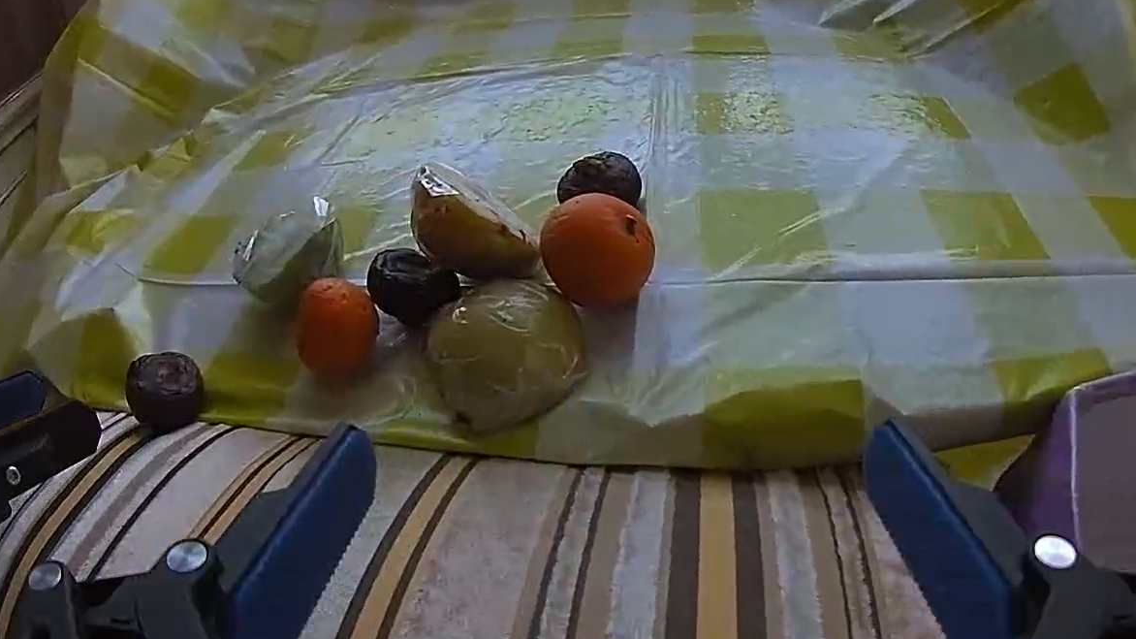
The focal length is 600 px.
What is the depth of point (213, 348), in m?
0.240
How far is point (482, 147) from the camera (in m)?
0.348
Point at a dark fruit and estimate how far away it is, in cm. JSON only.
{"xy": [164, 387], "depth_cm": 19.8}
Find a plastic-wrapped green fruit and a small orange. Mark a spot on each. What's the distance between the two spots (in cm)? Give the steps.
Plastic-wrapped green fruit: pixel (508, 348), depth ~ 19.7 cm
Small orange: pixel (594, 242), depth ~ 21.5 cm
Offset in the image plane ~ 4.6 cm
Depth offset = 21.5 - 19.7 = 1.8 cm
Total distance = sqrt(offset in the image plane**2 + depth offset**2) = sqrt(4.6**2 + 1.8**2) = 4.9 cm
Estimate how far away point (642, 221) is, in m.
0.227
